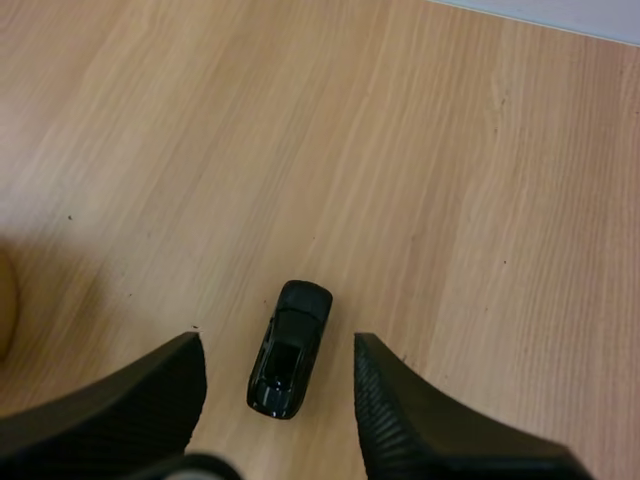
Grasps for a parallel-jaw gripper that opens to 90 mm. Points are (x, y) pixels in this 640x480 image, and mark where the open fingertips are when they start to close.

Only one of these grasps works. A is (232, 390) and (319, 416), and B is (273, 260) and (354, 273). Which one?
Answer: A

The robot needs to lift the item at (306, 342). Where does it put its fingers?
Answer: [[247, 332], [338, 360]]

